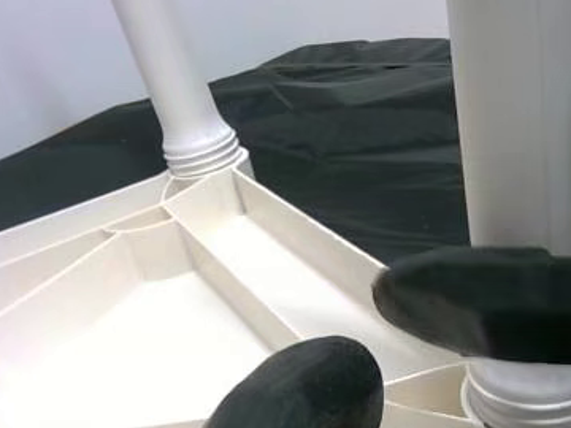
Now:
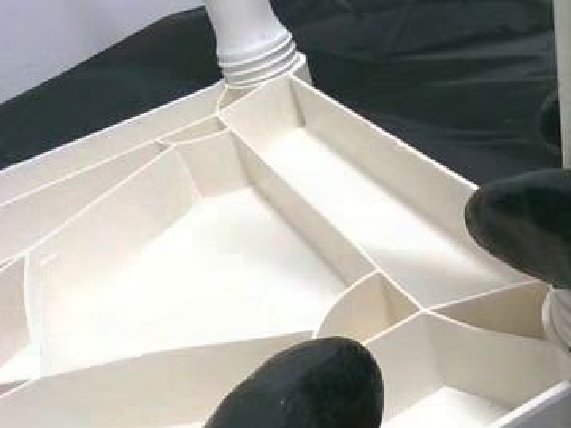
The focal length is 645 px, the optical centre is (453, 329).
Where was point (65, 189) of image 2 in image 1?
[10, 274]
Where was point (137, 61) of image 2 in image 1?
[82, 148]
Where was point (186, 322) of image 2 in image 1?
[128, 403]
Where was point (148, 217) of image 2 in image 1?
[92, 302]
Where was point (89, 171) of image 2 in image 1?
[35, 257]
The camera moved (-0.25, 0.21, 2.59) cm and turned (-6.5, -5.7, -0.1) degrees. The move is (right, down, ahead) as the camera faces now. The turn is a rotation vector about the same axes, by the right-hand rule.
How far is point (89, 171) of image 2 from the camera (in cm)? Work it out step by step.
Same point in image 1: (35, 257)
Lens distortion: small
Without the rotation = (35, 257) rotated by (6.5, 5.7, 0.1) degrees = (114, 187)
Shift in x = 114 - 89 = 25 px
Pixels from centre = 114 - 453 = -339 px
Depth = (focal length * move right - pixels from centre * move ahead) / shift = (645 * (-0.25) - (-339) * 2.59) / 25 = (-161.25 - (-878.01)) / 25 = 716.76 / 25 = 28.7 cm
